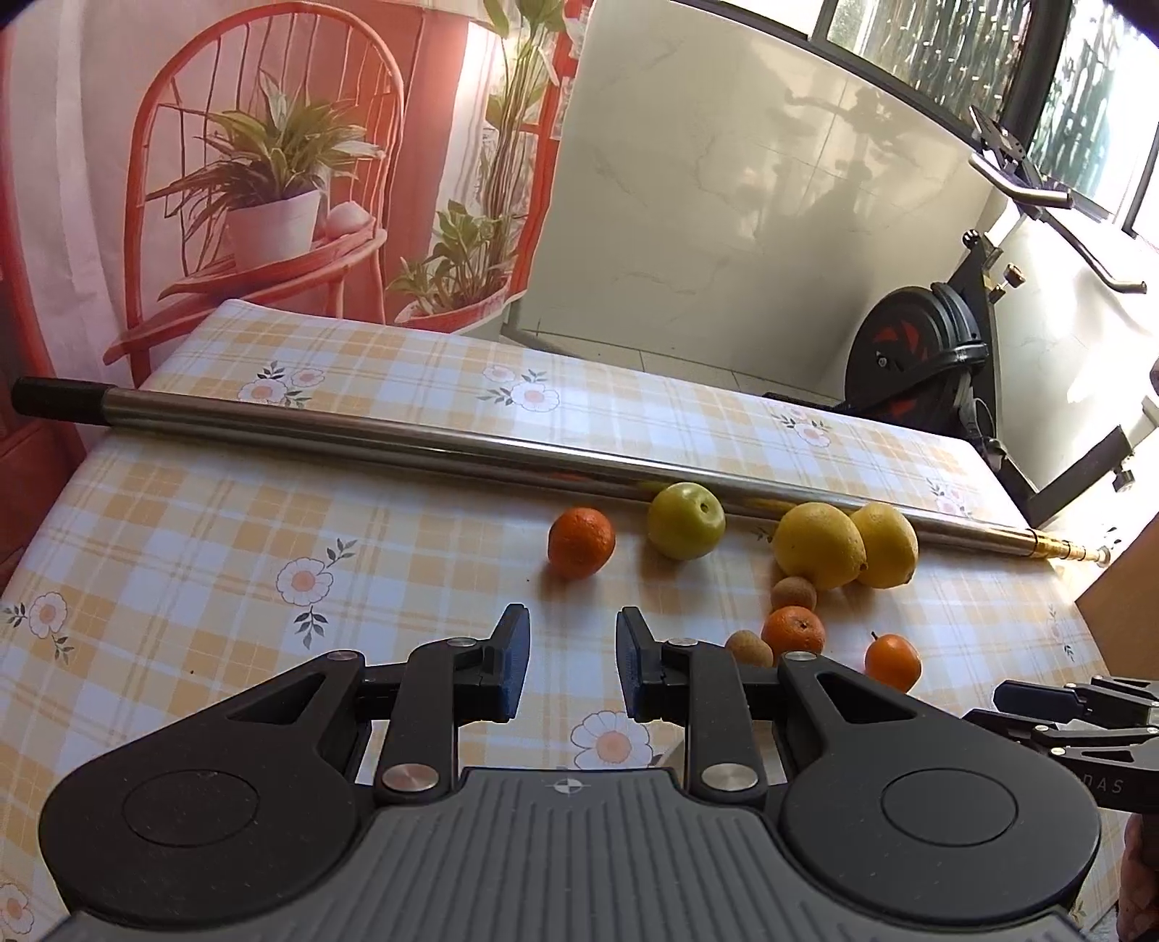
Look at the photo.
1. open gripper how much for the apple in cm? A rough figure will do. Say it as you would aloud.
five centimetres
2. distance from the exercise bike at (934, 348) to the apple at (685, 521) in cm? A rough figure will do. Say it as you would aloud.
one hundred sixteen centimetres
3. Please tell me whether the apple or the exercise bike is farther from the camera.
the exercise bike
